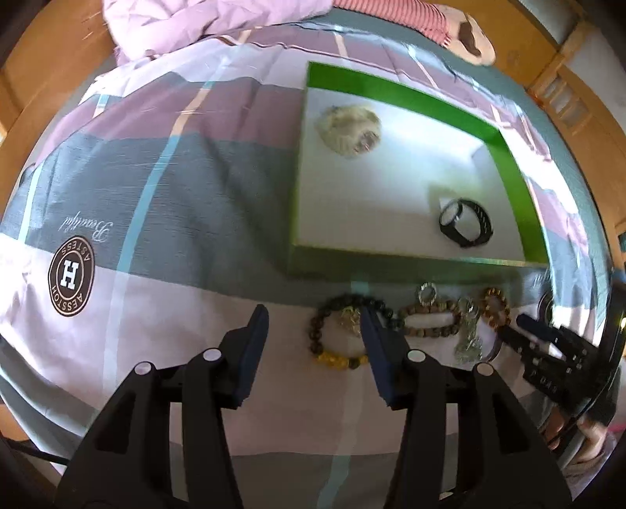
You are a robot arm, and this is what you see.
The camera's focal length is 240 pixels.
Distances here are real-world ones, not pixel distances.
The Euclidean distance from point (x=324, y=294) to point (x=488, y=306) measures 19 cm.
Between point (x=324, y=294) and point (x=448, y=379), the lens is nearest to point (x=448, y=379).
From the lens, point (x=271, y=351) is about 17 cm away.
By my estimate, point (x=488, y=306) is 22 cm from the camera.
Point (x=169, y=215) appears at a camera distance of 19 cm.
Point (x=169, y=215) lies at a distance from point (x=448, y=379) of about 23 cm.
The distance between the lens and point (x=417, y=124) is 26 cm.
